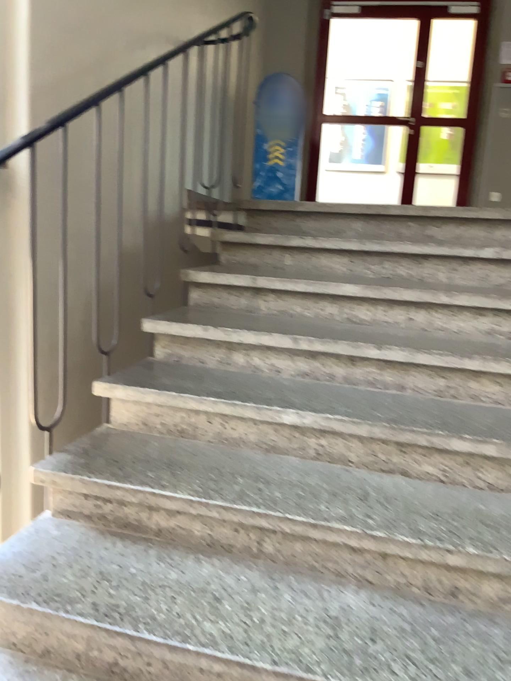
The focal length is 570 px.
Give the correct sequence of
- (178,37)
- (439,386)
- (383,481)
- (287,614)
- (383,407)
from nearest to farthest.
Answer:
(287,614) → (383,481) → (383,407) → (439,386) → (178,37)

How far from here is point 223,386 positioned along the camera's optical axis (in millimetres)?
1827

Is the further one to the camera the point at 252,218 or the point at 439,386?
the point at 252,218

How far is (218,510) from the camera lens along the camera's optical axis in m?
1.44

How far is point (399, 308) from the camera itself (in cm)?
215

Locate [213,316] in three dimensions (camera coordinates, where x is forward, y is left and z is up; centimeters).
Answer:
(216, 16, 6)

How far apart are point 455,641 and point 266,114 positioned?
4141mm

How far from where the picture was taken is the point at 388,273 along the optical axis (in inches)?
92.5

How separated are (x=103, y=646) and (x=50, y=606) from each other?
145 millimetres

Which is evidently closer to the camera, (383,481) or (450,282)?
(383,481)

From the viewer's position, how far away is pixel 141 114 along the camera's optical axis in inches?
109

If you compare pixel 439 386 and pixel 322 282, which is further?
pixel 322 282

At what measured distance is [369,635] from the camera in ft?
3.94

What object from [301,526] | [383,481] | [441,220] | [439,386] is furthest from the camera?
[441,220]

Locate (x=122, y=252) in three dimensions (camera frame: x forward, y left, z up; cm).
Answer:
(253, 59, 36)

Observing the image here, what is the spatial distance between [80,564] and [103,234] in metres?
1.48

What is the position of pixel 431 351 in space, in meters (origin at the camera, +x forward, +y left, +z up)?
(1.88, -0.58, -0.06)

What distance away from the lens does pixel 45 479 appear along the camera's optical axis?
1.59m

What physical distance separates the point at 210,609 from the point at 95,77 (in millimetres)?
1977

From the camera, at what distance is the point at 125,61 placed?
8.32 feet

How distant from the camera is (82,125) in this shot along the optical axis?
230cm

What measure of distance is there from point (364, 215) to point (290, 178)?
221cm

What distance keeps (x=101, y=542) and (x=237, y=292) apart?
3.80ft
